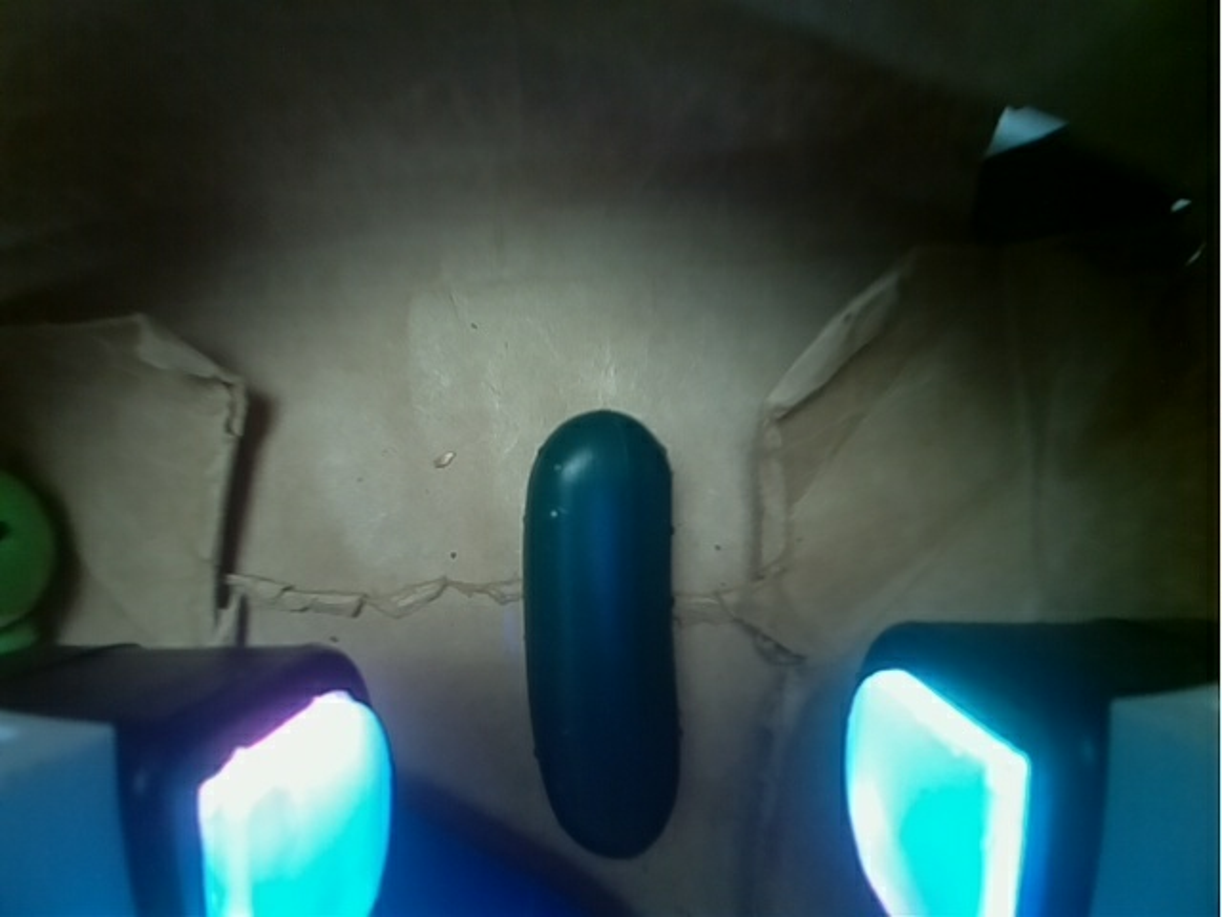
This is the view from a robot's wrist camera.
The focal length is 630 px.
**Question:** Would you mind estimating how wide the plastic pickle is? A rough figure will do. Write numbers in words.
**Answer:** one inch

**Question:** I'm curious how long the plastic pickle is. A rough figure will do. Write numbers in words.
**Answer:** three inches

